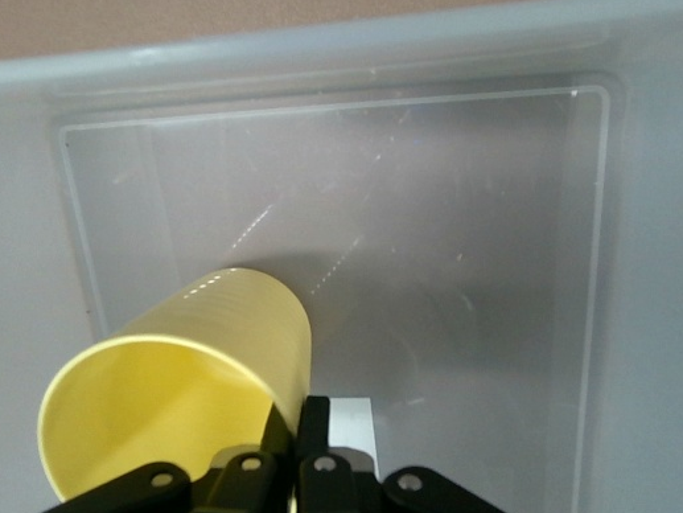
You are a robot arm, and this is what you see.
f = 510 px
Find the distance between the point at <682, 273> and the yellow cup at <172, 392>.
~19.9 centimetres
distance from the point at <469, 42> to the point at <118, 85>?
~8.6 centimetres
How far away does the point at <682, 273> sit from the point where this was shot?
~18.6 centimetres
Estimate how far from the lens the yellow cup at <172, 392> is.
~20.6 centimetres
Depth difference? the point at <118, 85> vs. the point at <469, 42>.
~3.3 centimetres
